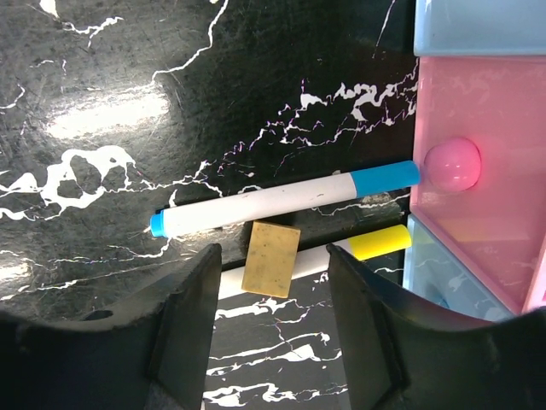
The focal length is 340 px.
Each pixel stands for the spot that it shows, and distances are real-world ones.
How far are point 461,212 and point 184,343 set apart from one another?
0.107 m

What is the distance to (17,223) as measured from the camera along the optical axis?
148mm

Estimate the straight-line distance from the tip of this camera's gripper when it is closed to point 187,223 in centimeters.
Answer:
4.0

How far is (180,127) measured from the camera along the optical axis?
13.7 cm

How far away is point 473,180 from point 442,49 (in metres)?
0.048

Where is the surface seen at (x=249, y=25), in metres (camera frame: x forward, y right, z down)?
(0.123, -0.010, -0.068)

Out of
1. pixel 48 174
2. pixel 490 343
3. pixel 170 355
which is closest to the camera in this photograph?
pixel 490 343

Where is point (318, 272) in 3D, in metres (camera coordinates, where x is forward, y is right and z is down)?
(0.183, 0.023, 0.035)

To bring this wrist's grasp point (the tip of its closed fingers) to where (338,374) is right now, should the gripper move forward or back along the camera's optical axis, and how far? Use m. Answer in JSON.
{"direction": "forward", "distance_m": 0.077}

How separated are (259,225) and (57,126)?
0.091 m

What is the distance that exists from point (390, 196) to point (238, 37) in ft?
0.327

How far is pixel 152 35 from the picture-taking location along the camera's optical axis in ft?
0.396

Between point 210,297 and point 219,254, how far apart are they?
0.090ft

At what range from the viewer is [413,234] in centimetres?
16.8

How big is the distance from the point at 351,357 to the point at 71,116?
0.136 meters

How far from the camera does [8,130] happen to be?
0.130 m

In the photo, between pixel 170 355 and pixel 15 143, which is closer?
pixel 170 355

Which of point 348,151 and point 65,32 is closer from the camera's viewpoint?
point 65,32

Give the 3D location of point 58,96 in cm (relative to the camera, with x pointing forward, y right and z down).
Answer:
(12.6, -8.3, -4.3)

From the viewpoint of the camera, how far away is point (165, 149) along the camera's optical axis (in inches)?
5.55

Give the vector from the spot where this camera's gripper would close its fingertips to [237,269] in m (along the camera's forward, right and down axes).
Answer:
(0.022, -0.018, 0.012)

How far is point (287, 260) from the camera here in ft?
0.499

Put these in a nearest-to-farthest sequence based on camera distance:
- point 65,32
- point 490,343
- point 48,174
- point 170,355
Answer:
point 490,343, point 170,355, point 65,32, point 48,174

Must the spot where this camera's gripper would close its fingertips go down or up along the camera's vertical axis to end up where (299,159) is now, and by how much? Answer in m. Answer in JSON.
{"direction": "up", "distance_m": 0.041}

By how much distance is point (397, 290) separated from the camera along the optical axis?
92mm

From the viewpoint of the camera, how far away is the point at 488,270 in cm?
11.3

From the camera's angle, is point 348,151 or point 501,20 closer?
point 501,20
